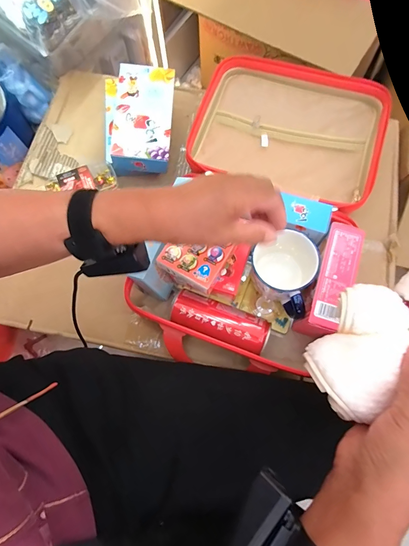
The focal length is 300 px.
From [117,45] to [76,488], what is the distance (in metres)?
0.882

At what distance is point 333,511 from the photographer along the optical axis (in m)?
0.224

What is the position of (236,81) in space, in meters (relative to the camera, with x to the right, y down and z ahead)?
(0.059, -0.354, 0.559)

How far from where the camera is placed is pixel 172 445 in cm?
36.1

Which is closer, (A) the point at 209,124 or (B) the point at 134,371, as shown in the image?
(B) the point at 134,371

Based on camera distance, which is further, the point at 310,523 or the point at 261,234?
the point at 261,234

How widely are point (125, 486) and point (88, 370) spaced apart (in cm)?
13.9

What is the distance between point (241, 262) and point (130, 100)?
346 mm

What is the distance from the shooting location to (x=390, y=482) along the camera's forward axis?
21.1cm

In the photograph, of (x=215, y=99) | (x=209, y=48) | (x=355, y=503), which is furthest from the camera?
(x=209, y=48)

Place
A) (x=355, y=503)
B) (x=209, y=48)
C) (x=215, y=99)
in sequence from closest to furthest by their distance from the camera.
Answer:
(x=355, y=503) → (x=215, y=99) → (x=209, y=48)

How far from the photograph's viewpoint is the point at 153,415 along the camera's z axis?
37.9 centimetres

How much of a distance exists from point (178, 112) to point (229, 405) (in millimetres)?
552

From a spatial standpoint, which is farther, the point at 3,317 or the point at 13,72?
the point at 13,72

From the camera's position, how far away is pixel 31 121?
69.0 centimetres

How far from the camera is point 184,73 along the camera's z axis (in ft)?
3.330

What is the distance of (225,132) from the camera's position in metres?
0.543

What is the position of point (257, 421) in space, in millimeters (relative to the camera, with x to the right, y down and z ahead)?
(64, 177, 361)

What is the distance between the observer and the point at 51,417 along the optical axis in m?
0.359

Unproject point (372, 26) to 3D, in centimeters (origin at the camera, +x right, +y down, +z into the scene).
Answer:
(31.8, -46.8, 57.2)

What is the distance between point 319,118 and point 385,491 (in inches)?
21.78

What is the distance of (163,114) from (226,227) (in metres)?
0.339

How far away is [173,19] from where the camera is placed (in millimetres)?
856
